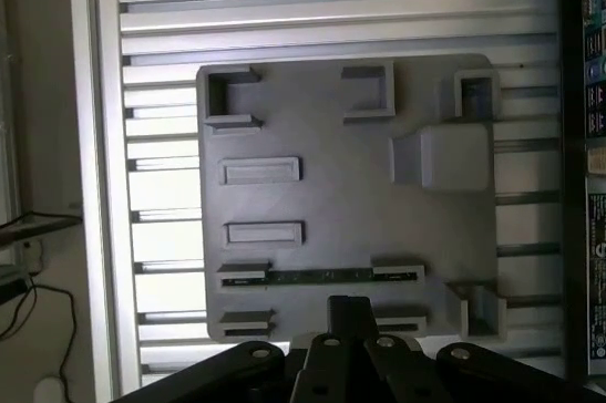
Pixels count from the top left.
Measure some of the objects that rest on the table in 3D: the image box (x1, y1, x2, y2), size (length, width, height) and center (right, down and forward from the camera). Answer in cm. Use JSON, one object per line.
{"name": "gray plastic fixture board", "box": [197, 55, 505, 341], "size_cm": [21.3, 20.0, 14.7], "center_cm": [3.0, 0.2, 25.6]}

